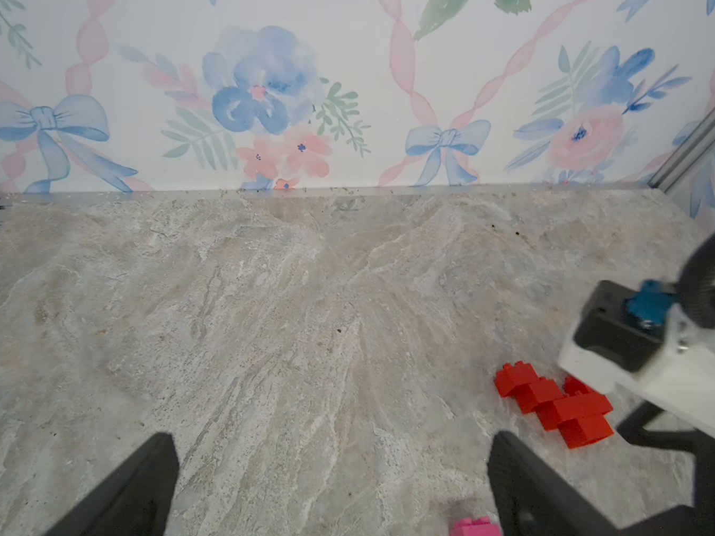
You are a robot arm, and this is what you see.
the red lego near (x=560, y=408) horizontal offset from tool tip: Right: 22.7 cm
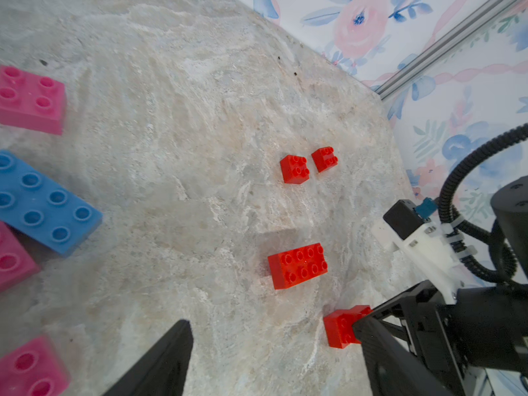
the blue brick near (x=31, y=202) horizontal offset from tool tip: Left: 15.2 cm
